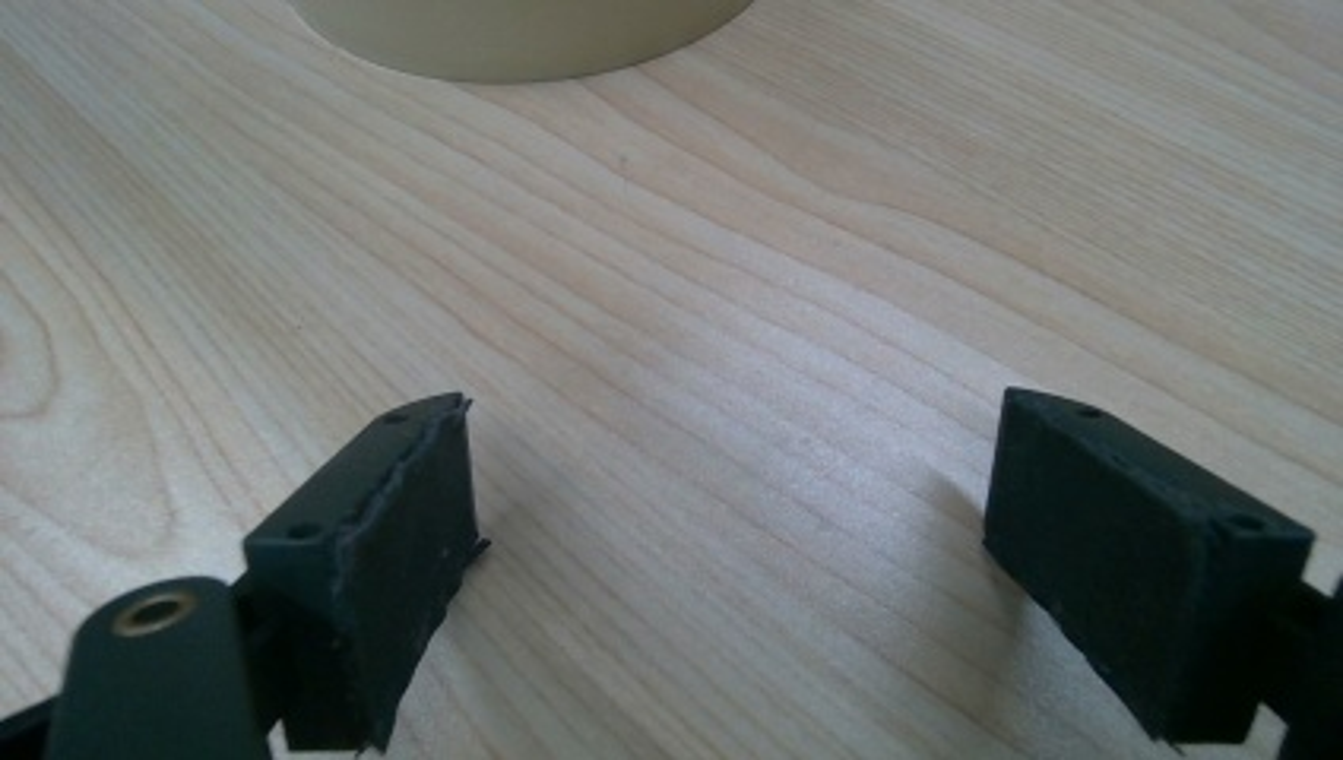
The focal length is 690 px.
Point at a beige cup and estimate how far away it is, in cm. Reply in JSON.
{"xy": [467, 39], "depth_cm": 14.5}
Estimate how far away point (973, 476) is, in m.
0.11
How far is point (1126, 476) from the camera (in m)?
0.07
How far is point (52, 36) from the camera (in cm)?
16.2
